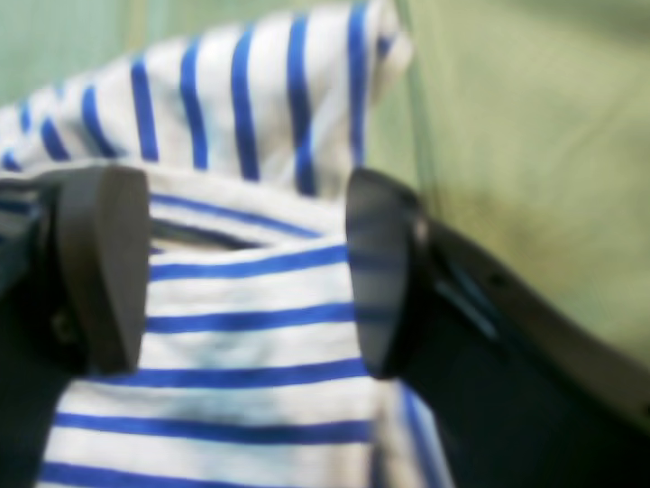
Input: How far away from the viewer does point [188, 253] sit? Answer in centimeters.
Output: Around 19.2 cm.
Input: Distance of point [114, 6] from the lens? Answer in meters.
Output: Estimated at 0.254 m.
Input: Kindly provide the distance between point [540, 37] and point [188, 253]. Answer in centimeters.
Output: Straight line: 19.2 cm.
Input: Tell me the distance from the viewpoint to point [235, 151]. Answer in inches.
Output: Approximately 7.9 in.
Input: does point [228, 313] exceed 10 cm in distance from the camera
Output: Yes
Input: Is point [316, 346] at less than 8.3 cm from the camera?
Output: No
